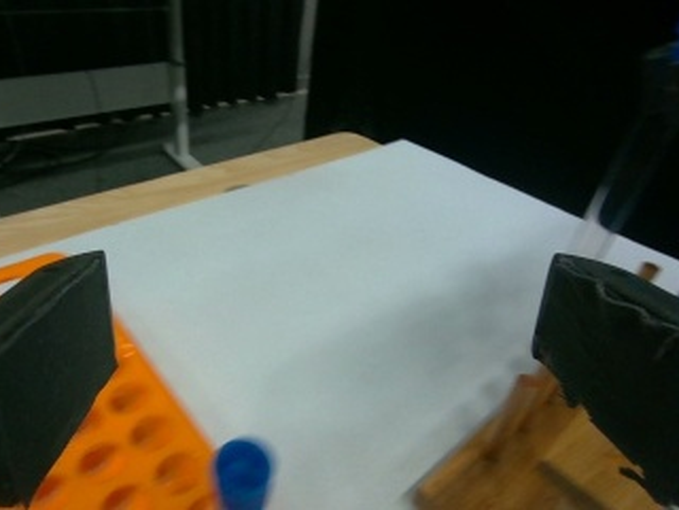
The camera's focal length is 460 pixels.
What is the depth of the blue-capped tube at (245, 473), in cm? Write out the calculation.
Real size ≈ 1.5 cm
Edges: (215, 473), (272, 473)
Apparent size = 272 − 215 = 57 px
Depth = focal length × real size / apparent size = 460 × 1.5 / 57 = 12.1 cm
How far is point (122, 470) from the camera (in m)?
0.183
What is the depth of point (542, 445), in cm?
24.3
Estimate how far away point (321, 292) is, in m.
0.356
